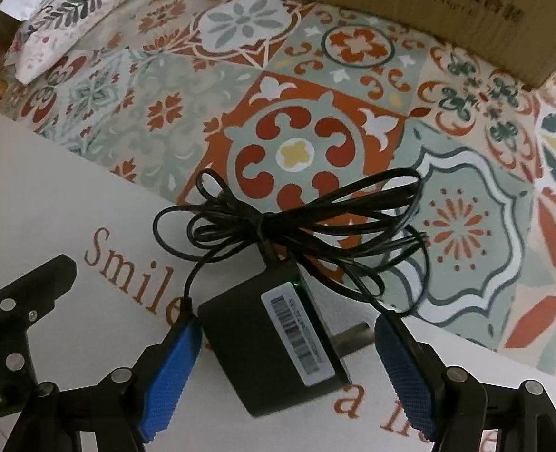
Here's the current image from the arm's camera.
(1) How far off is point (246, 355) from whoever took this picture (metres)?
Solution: 0.098 m
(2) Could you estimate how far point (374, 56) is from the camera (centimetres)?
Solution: 16.3 cm
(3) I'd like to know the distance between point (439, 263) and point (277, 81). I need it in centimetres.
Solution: 13.7 cm
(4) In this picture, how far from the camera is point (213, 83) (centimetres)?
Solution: 17.1 cm
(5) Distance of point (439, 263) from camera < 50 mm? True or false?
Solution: false
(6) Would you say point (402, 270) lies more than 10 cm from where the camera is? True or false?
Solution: true
